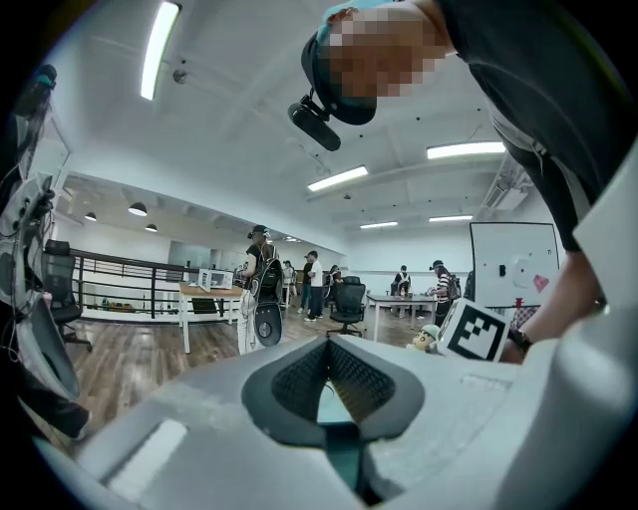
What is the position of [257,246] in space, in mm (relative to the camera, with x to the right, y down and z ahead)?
(-655, -126, 1431)

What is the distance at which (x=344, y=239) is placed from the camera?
599.8 cm

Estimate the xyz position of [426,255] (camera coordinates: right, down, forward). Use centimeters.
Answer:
(345.6, -12.2, 450.4)

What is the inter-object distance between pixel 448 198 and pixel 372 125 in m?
2.921

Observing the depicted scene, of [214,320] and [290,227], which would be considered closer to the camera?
[214,320]

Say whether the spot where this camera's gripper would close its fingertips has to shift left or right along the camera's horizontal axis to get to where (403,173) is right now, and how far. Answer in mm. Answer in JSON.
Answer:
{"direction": "right", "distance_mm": 1719}

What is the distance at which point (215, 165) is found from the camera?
7.411 ft

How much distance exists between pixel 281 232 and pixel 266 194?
97.0 centimetres

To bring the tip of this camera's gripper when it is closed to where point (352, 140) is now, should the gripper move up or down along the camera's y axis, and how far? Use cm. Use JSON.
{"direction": "up", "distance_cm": 224.1}

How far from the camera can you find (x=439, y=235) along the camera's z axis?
171.62 inches

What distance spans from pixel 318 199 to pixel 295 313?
3.198 metres

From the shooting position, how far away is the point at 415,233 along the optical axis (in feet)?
15.738

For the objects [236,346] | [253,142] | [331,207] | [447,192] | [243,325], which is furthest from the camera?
[331,207]

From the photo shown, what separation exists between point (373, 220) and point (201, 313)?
5415mm

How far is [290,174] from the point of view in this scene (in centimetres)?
342.9

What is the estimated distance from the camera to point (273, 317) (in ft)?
4.778

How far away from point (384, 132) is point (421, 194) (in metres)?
2.083

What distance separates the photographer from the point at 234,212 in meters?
2.632

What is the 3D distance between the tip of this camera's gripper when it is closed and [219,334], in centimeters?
263.3

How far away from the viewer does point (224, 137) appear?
2.205 metres

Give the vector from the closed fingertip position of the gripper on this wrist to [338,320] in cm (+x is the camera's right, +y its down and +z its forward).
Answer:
(22.8, 90.5, 214.3)

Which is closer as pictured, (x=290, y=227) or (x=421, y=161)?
(x=421, y=161)

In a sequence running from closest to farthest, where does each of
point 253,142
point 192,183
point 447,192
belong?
point 192,183, point 253,142, point 447,192

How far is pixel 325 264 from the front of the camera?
6.270 meters

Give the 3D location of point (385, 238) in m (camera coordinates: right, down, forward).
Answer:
(2.297, -0.764, 5.332)

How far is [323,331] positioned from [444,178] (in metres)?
4.245

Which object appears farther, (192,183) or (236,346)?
(192,183)
